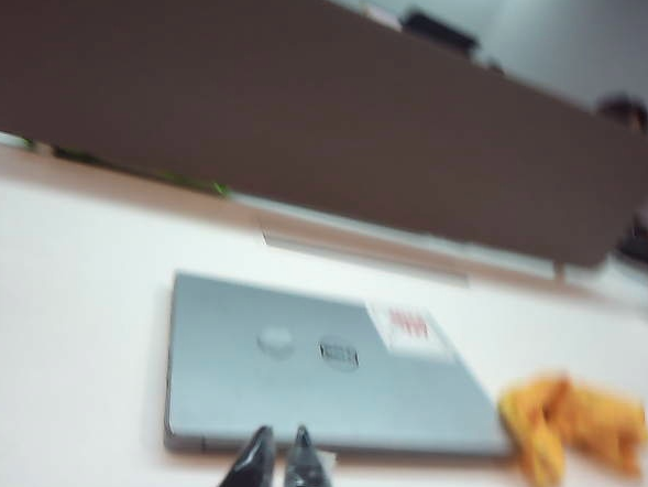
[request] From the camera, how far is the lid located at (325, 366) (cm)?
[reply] 47 cm.
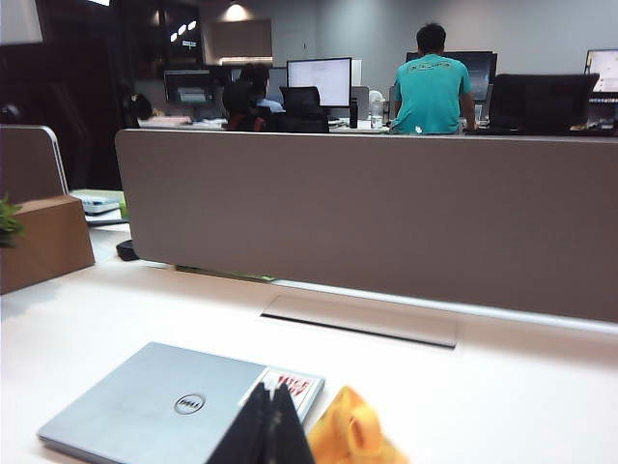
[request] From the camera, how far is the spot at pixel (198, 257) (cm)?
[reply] 104 cm.
